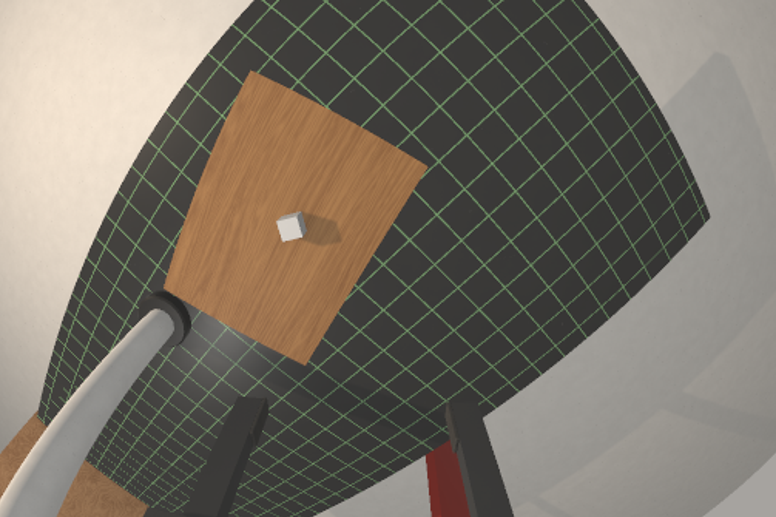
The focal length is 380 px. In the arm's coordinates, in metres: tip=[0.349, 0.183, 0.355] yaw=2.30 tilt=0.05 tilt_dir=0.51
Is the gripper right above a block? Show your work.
Block: pixel (292, 226)
Where the gripper would land: (374, 224)
Offset right in the image ≈ -0.099 m
Offset up in the image ≈ 0.005 m
Image right, in the arm's axes = (cos(yaw), sin(yaw)) = (cos(2.30), sin(2.30)) = (-0.666, 0.746)
Image up, in the arm's axes = (-sin(yaw), cos(yaw)) = (-0.746, -0.666)
Move = offset right · image right + offset up · image up = -0.099 · (-0.666, 0.746) + 0.005 · (-0.746, -0.666) = (0.062, -0.077) m
New position = tip + move = (0.349, 0.183) + (0.062, -0.077) = (0.411, 0.106) m
Length of the move = √(0.062² + (-0.077)²) = 0.099 m
Lined up (within 0.02 m)? 0.099 ≥ 0.02, so no
